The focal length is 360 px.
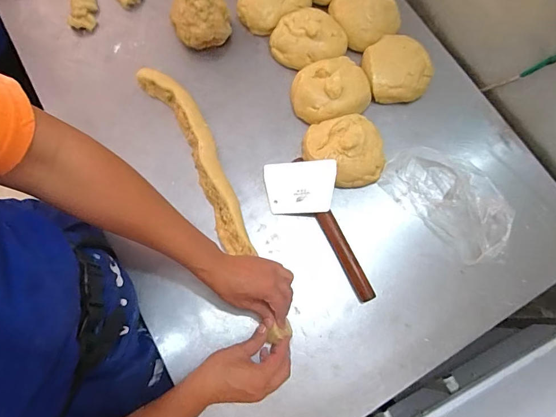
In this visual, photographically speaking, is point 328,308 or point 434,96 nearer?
point 328,308

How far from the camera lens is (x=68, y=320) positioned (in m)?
0.380

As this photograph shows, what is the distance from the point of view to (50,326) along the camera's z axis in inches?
13.95

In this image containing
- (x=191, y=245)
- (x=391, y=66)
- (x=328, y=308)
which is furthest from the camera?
(x=391, y=66)

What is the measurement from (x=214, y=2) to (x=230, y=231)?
1.441ft

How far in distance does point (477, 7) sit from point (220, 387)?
2.716 feet

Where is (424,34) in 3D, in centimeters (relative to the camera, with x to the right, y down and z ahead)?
(30.9, -36.9, 76.4)

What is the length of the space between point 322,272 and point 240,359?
202 mm

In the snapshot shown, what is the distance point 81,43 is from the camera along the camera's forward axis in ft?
2.400

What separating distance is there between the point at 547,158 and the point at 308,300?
54.6cm

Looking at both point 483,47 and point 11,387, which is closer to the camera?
point 11,387

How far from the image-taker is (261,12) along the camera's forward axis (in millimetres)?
723

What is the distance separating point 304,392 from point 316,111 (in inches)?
19.20

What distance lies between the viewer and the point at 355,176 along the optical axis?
650 mm

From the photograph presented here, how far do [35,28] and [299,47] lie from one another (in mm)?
548

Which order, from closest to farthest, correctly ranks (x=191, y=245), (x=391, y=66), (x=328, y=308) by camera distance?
(x=191, y=245), (x=328, y=308), (x=391, y=66)

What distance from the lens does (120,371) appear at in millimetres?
479

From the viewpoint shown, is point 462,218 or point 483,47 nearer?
point 462,218

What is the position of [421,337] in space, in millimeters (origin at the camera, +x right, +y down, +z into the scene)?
(240, 216, 602)

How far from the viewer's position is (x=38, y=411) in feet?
1.102

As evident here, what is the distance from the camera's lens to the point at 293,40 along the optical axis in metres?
0.705

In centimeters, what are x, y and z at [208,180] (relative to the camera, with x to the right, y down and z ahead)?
(-12.3, -4.9, 63.6)

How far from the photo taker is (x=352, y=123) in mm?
662
